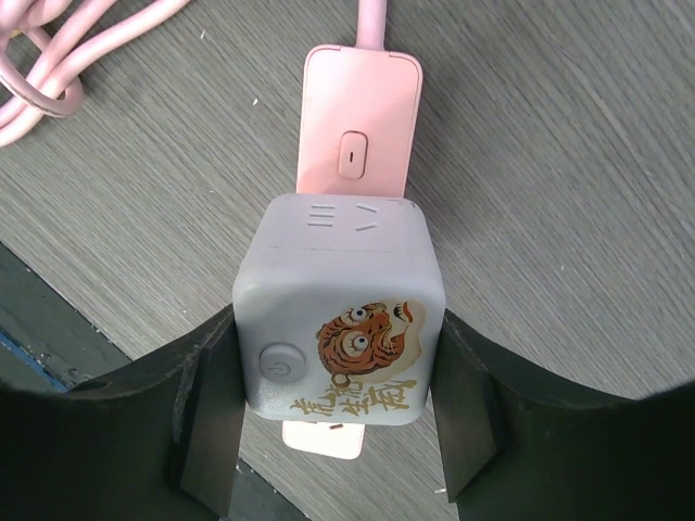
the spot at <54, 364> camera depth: 28 centimeters
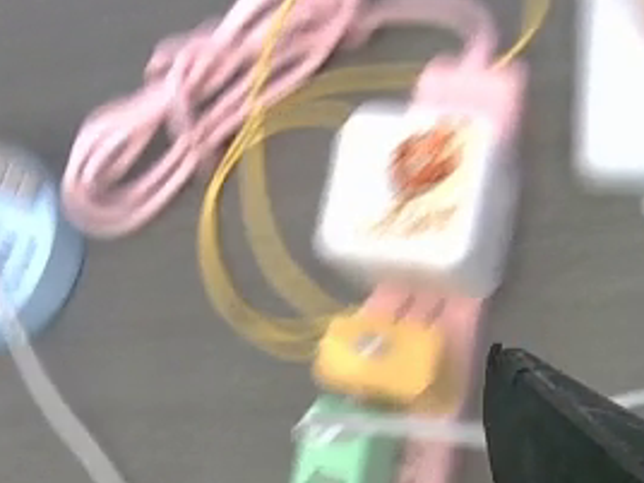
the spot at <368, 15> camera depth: 45 centimeters
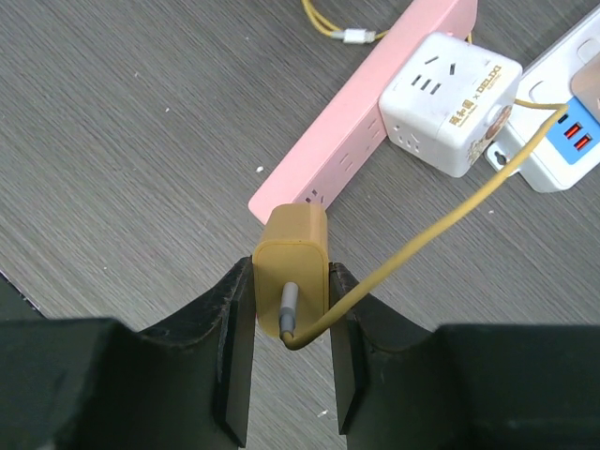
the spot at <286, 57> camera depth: 27 centimeters
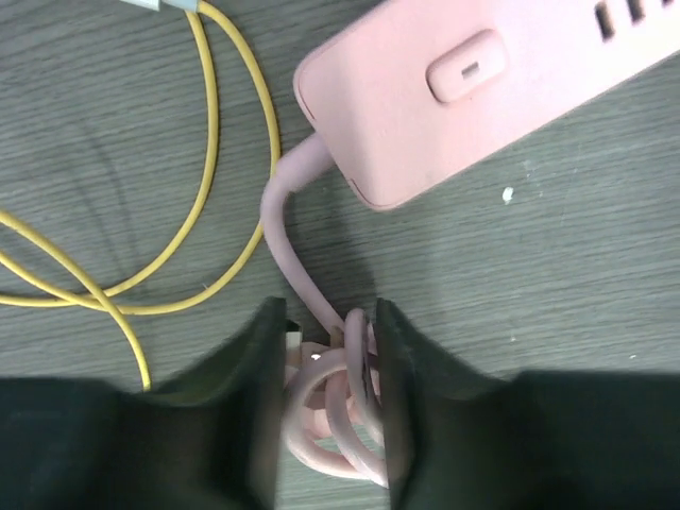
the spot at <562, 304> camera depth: 16 centimeters
